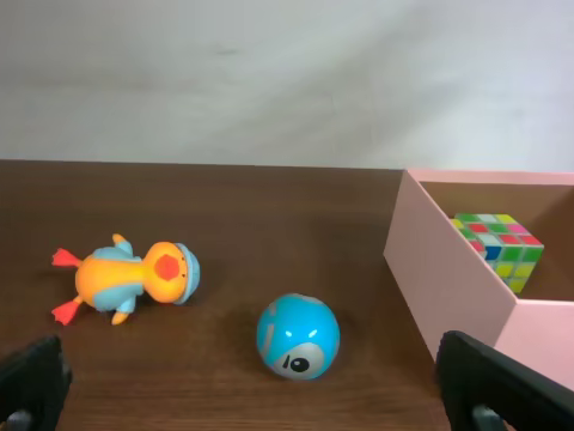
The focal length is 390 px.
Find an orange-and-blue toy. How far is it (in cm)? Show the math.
Position in the image: (115, 274)
Edges: (75, 280), (199, 280)
Size in pixels = 199 − 75 = 124 px
Real size ≈ 10.0 cm
Distance from the camera = focal length × real size ÷ size in pixels = 390 × 10.0 ÷ 124 = 31.5 cm
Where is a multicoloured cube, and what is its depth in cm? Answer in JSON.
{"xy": [495, 234], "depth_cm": 35.6}
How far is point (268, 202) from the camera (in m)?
0.52
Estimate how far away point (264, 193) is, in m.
0.54
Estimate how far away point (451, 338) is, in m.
0.09
